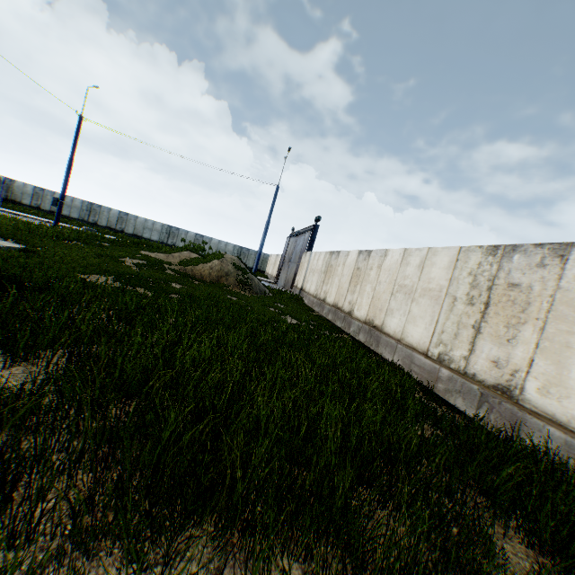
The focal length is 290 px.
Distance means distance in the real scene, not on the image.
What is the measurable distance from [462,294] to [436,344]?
140 cm

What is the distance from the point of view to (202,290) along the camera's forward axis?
12492mm

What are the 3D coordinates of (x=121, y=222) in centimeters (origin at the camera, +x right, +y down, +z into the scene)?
(-2429, -954, 4212)

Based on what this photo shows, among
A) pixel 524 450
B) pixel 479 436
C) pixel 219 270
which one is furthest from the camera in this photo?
pixel 219 270

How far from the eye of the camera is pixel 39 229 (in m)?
13.4

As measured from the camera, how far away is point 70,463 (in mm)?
2051

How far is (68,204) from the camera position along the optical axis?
133 ft

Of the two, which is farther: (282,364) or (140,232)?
(140,232)

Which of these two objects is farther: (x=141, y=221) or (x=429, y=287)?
(x=141, y=221)

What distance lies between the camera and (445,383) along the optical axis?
663 centimetres

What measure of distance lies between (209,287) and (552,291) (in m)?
12.2

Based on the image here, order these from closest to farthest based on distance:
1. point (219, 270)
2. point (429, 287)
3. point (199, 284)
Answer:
point (429, 287), point (199, 284), point (219, 270)

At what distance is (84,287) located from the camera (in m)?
7.02

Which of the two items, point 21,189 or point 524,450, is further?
point 21,189

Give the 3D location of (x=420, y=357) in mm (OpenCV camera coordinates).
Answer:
(3520, 1850, 7637)

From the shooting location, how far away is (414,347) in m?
8.00

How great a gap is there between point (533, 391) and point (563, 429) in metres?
0.67

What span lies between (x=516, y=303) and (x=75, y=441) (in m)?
7.08

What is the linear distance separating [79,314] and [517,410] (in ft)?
25.7

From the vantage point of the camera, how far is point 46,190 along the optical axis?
40000 mm

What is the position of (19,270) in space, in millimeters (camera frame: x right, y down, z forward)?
(-6399, -397, 6859)

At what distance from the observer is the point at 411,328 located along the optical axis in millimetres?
8352

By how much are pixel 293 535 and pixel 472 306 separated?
6128 mm
